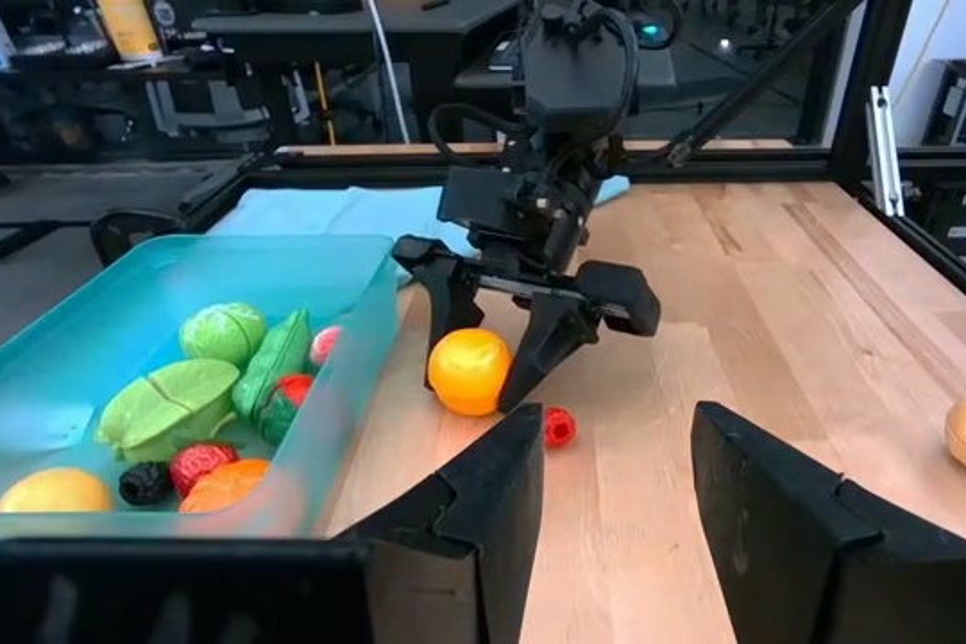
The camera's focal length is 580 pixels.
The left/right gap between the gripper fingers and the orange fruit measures 70 mm to the left.
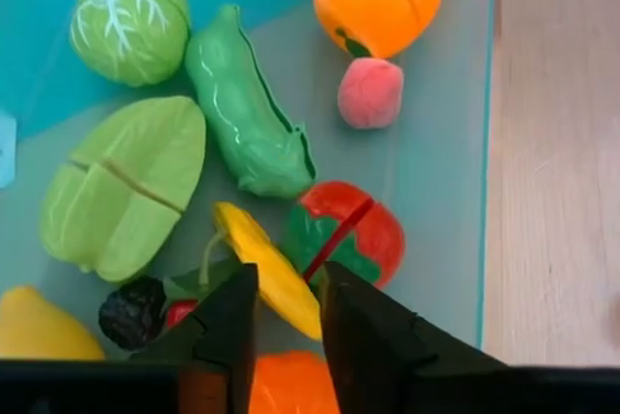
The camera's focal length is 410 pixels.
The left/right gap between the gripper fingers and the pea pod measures 12 mm to the left.
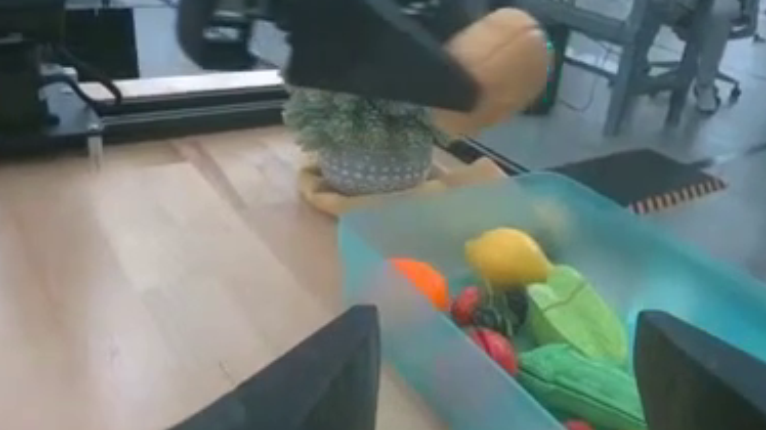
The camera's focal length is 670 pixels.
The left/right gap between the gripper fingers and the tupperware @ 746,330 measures 170 mm to the right.
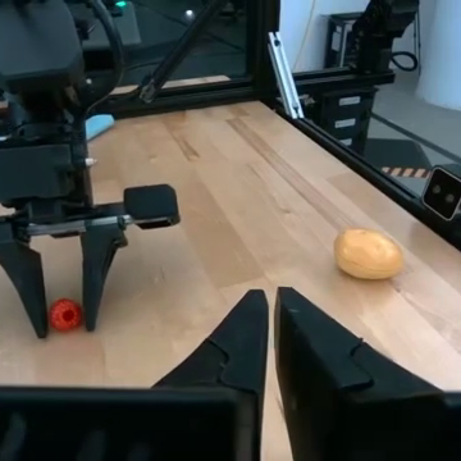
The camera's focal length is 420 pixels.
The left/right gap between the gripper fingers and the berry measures 137 mm to the left.
